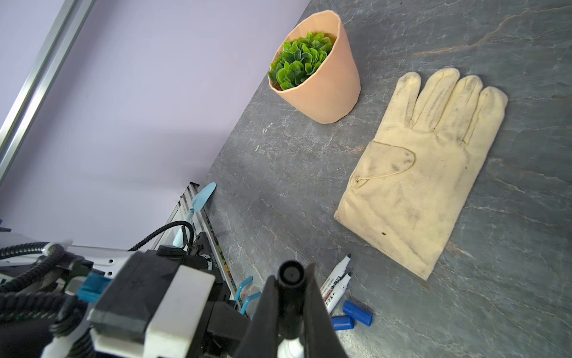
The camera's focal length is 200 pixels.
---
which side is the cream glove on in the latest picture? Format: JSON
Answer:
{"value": "right"}
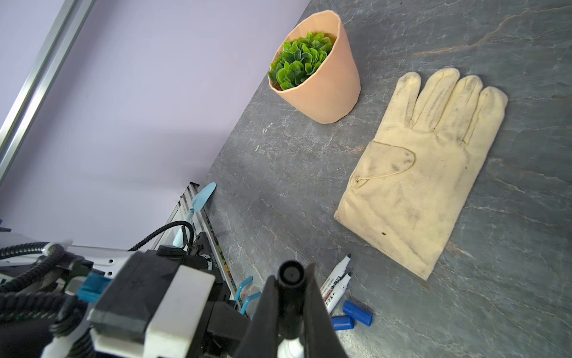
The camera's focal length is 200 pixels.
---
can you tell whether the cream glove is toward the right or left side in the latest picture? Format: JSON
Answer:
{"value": "right"}
